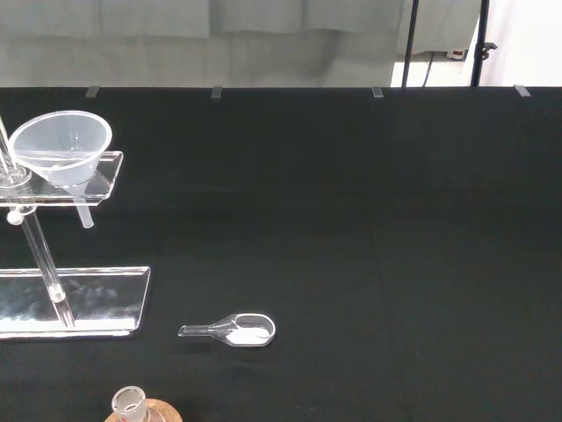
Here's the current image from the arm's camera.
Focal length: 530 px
**Question:** Is the spot at pixel column 59, row 49 more remote from the camera than the funnel at pixel column 62, row 146?
**Answer:** Yes.

**Question:** How far away from the viewer does the spot at pixel column 385, row 246 sit? Use cm. Digits only.
**Answer:** 71.6

**Question:** What distance is the spot at pixel column 254, row 317 from the camera at? Use cm. Digits only.
**Answer:** 60.5

